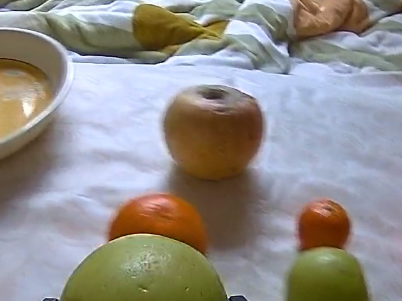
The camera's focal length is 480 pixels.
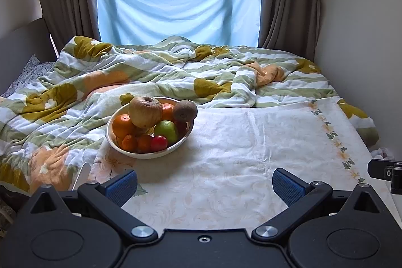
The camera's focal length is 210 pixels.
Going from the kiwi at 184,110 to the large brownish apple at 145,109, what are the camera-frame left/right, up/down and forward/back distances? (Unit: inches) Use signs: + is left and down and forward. (+2.8, +0.0, -1.5)
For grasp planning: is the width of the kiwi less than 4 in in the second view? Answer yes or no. yes
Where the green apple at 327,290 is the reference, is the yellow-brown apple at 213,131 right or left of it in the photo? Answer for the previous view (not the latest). left
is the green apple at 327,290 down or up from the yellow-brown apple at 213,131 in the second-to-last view down
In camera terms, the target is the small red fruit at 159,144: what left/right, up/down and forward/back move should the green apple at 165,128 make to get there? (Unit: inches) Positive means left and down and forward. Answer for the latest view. (+0.3, +1.1, -1.0)
